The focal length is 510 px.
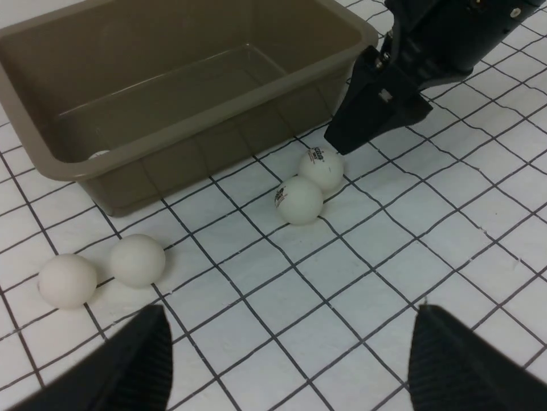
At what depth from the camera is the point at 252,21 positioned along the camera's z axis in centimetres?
56.8

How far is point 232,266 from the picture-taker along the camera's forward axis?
402 mm

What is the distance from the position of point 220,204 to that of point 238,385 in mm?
160

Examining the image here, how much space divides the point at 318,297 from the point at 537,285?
16.4cm

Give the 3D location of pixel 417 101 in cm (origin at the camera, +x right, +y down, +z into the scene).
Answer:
(8.6, -6.2, 30.5)

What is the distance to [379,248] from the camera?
40.9 centimetres

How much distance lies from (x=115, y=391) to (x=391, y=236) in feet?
1.162

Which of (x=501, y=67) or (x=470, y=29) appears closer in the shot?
(x=470, y=29)

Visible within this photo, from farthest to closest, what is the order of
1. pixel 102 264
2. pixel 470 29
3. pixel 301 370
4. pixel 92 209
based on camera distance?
pixel 92 209 → pixel 102 264 → pixel 301 370 → pixel 470 29

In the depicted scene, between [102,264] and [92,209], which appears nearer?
[102,264]

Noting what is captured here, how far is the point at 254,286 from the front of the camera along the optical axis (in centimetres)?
39.0

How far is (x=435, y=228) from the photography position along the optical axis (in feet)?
1.379

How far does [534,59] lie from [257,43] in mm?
306

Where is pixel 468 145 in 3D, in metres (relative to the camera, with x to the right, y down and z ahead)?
(0.183, -0.056, 0.483)

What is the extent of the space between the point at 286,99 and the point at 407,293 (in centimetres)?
18.3

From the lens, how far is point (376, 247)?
1.342 ft

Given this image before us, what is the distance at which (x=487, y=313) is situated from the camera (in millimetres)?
370

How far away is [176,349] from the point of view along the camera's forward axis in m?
0.359

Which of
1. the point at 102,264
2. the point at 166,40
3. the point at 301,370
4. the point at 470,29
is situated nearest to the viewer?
the point at 470,29

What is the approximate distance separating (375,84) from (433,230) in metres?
0.166

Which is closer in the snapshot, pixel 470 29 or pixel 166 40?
pixel 470 29

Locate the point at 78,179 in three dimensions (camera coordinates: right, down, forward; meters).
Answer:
(-0.131, -0.017, 0.350)

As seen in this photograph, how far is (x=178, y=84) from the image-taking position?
1.792 ft
